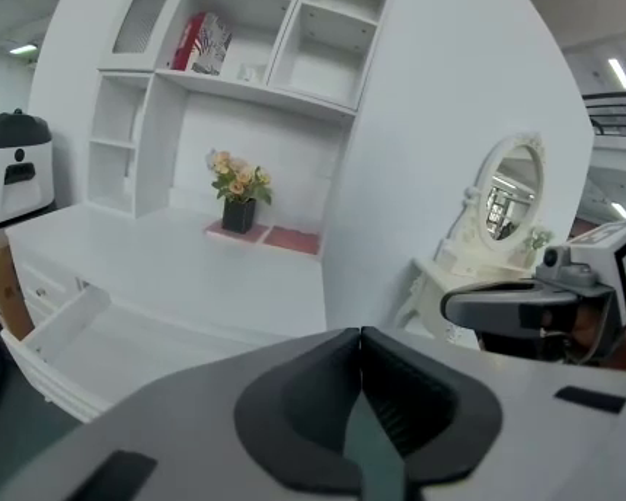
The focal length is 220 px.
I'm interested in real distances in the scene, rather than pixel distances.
Question: Measure how far the point at (x=297, y=156) and the point at (x=420, y=302) are from each other. Use a full sentence.
Answer: The point at (x=420, y=302) lies at a distance from the point at (x=297, y=156) of about 89.0 centimetres.

Question: Of the point at (x=533, y=310) and the point at (x=491, y=249), which has the smaller depth? Use a full sentence.
Answer: Between the point at (x=533, y=310) and the point at (x=491, y=249), the one closer to the camera is the point at (x=533, y=310).

Question: depth from camera for the point at (x=438, y=95)
Use a full sentence.
Answer: The depth of the point at (x=438, y=95) is 73.9 centimetres.

Question: What is the Euclidean distance between the point at (x=438, y=95) and the point at (x=491, y=249)? Reply in plain English.
Answer: Straight-line distance, the point at (x=438, y=95) to the point at (x=491, y=249): 89.9 centimetres.

Question: Which is the more distant of the point at (x=265, y=329) and the point at (x=297, y=156)? Use a full sentence.
Answer: As for the point at (x=265, y=329) and the point at (x=297, y=156), the farther away is the point at (x=297, y=156).

Question: Distance of the point at (x=542, y=162) from the lens? Use a full sentence.
Answer: The point at (x=542, y=162) has a depth from the camera of 78.2 centimetres.

Question: Checking: how far is the point at (x=420, y=302) from my camera right now? Use a full sentence.
Answer: Seen from the camera, the point at (x=420, y=302) lies at a depth of 98.8 centimetres.

